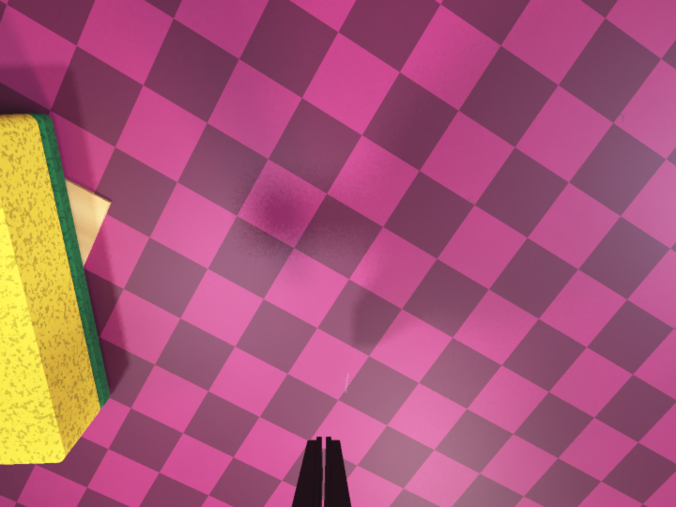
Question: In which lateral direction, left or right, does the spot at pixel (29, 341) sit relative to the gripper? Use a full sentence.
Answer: Relative to the end effector, the spot at pixel (29, 341) falls on the left.

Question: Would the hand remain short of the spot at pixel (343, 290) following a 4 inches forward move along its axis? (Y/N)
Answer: N

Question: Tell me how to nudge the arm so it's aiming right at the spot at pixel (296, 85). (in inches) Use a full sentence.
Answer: The gripper is lined up with the spot at pixel (296, 85) once it moves 0.3 inches to the left and 3.3 inches up.

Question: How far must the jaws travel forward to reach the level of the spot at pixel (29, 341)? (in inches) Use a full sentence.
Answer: The axial distance from the jaws to the spot at pixel (29, 341) is 0.4 inches.

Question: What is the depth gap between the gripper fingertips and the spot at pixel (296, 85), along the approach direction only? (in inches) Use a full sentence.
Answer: To be level with the spot at pixel (296, 85), the gripper must still advance 1.8 inches.

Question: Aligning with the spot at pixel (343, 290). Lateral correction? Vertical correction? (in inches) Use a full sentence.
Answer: Before approaching the spot at pixel (343, 290), the arm must first move 0.2 inches to the right and 1.0 inches up.

